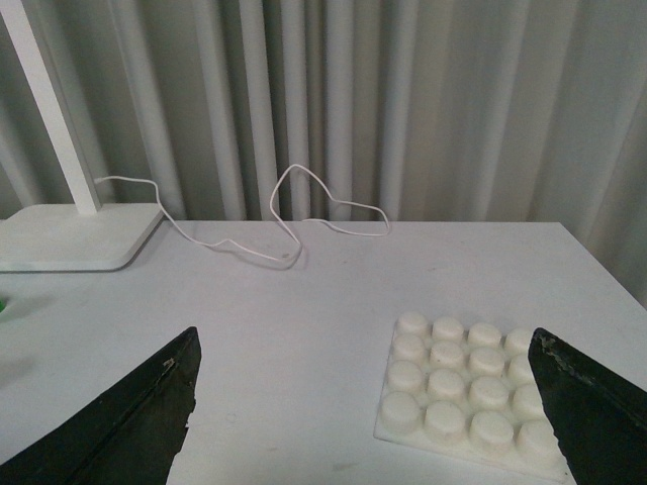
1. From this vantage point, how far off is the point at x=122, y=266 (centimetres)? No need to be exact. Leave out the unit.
50
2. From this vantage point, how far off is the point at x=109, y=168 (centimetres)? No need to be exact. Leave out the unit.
62
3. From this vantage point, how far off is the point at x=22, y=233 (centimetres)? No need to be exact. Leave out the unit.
54
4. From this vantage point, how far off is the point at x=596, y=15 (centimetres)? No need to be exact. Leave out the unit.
49
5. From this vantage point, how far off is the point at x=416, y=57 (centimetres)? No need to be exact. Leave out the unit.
51
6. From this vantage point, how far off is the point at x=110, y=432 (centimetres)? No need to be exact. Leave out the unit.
6
